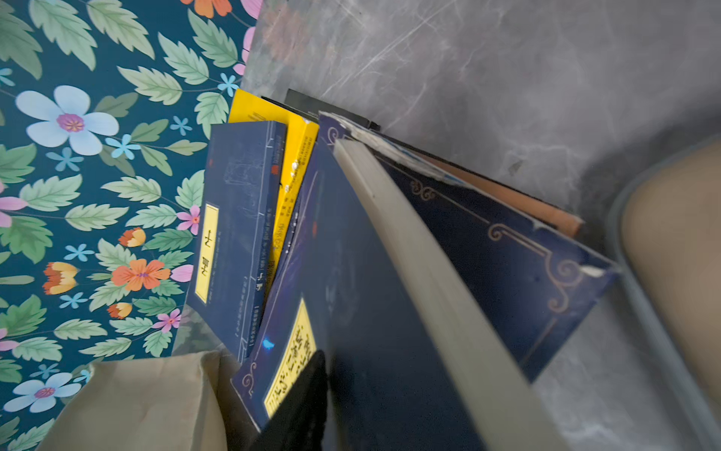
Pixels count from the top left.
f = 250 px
If the yellow book is your reference, is the yellow label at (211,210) up or down in this image? down
gripper close to the yellow label: should it move right or left to line up? left
right or left: gripper position relative to the yellow book in the photo? right
